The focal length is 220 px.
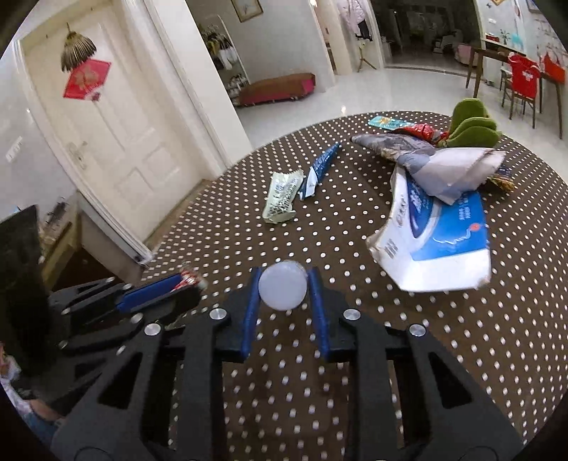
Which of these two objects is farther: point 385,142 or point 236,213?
point 236,213

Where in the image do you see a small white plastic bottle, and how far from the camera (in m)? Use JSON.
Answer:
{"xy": [282, 291], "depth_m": 0.105}

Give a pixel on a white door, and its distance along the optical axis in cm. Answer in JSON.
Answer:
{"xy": [117, 142], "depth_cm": 117.2}

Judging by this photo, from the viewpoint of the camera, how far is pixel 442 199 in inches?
5.25

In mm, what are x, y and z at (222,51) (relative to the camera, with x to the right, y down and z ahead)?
(-1009, -2717, 2663)

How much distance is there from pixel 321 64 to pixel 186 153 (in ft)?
7.256

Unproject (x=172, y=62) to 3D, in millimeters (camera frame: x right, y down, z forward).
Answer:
(-796, -1111, 1101)

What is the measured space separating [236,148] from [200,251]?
168.7cm

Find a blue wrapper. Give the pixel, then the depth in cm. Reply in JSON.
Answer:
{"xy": [321, 168], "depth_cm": 22.7}

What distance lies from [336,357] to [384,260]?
0.061 meters

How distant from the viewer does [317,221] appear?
0.605ft

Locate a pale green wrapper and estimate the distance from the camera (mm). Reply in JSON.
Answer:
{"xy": [280, 200], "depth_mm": 214}

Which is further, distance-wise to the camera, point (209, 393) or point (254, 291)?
point (254, 291)

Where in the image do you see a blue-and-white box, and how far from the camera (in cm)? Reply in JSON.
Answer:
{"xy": [440, 241], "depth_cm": 11.2}

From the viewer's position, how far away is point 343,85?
8.995 feet

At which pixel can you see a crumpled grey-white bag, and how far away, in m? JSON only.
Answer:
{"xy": [437, 163], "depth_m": 0.130}

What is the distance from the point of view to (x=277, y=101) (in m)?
2.993

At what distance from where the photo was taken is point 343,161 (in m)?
0.232

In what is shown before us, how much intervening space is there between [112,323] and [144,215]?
1.764 m

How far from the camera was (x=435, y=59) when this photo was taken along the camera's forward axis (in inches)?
110.79

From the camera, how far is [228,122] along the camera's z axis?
159.7 cm

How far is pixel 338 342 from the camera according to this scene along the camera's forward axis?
0.065 m
